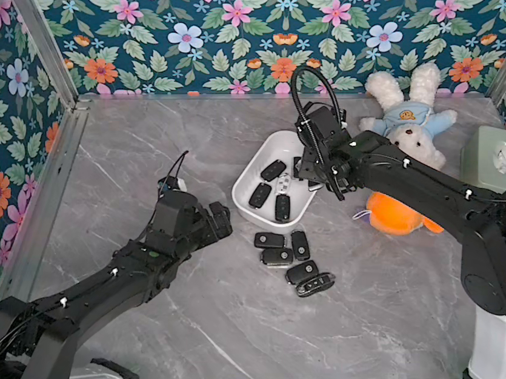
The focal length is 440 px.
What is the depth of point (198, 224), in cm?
81.2
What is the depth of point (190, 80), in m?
1.223
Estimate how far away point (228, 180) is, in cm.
105.6
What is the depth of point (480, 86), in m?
1.250
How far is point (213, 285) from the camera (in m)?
0.902
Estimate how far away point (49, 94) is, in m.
1.181
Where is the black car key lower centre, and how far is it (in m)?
(307, 270), 0.904 m
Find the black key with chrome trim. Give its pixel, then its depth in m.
(319, 282), 0.883 m
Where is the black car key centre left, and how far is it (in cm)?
(265, 239), 94.0 cm
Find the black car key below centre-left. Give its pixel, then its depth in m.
(271, 255), 0.924 m
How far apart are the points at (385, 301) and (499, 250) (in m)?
0.429
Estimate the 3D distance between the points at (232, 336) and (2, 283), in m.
0.518
